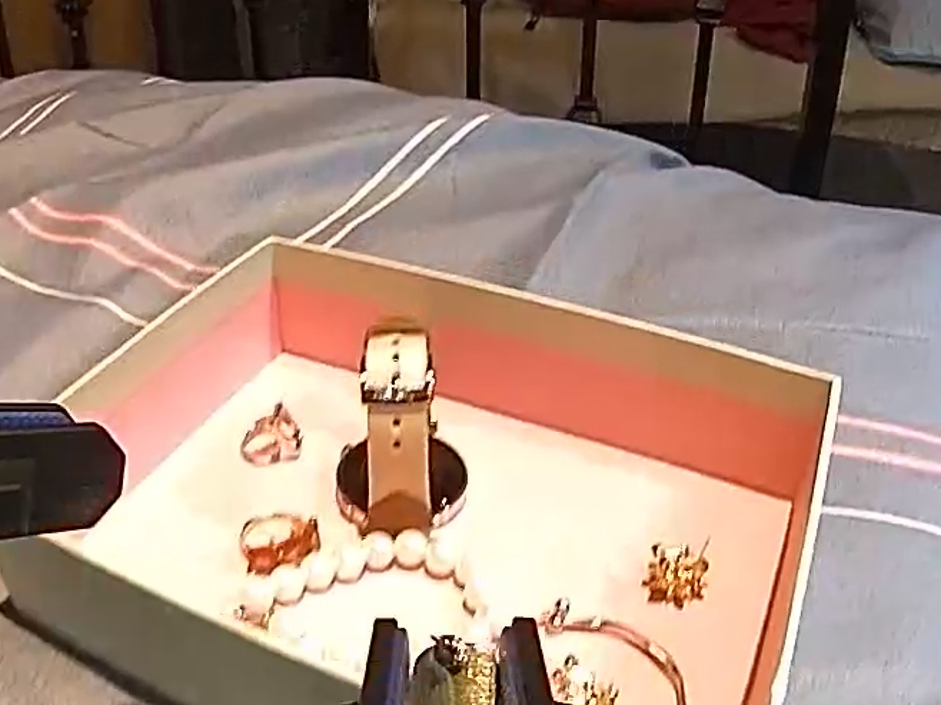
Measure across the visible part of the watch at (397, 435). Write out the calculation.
True size ≈ 6.0 cm
Edges: (397, 323), (397, 535)
Apparent size = 535 − 323 = 212 px
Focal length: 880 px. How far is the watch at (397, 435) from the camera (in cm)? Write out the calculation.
Distance = focal length × true size / apparent size = 880 × 6.0 / 212 = 24.9 cm
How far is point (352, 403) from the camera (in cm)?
30.5
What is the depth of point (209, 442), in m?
0.290
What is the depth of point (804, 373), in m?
0.242
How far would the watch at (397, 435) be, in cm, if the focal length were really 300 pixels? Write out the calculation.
Distance = focal length × true size / apparent size = 300 × 6.0 / 212 = 8.5 cm
